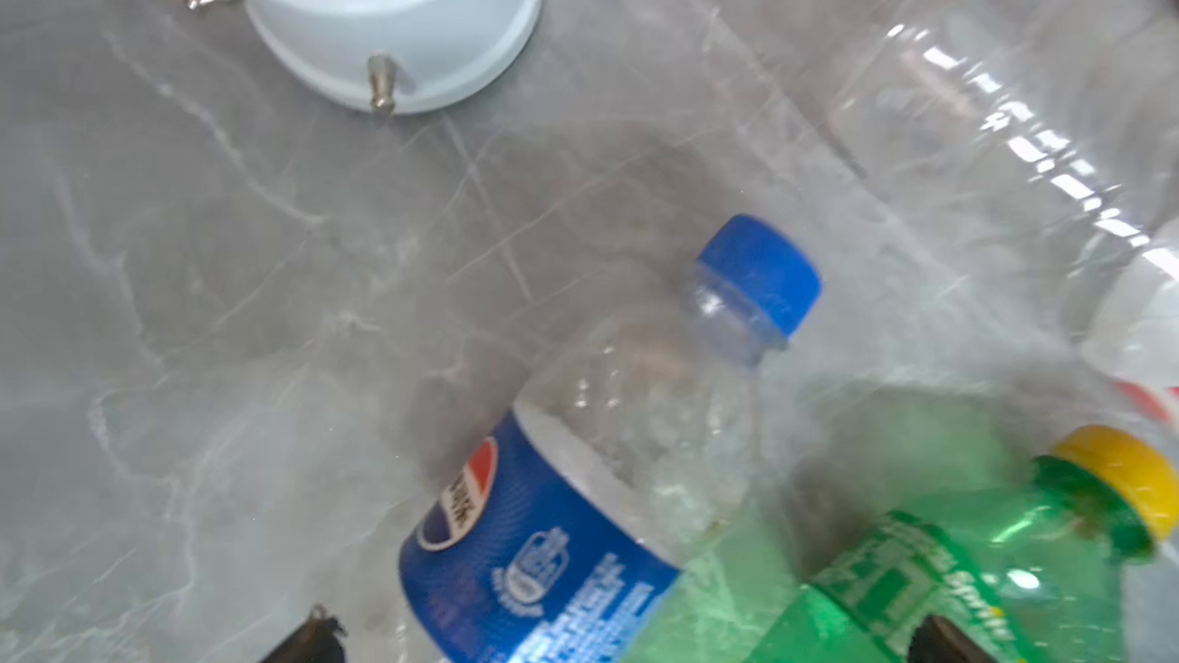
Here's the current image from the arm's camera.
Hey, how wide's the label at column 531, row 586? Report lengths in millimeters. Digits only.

52

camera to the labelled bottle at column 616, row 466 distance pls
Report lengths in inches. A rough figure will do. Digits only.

5

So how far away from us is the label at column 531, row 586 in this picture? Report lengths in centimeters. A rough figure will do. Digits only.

13

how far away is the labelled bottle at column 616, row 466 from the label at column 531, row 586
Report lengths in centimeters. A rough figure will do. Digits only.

3

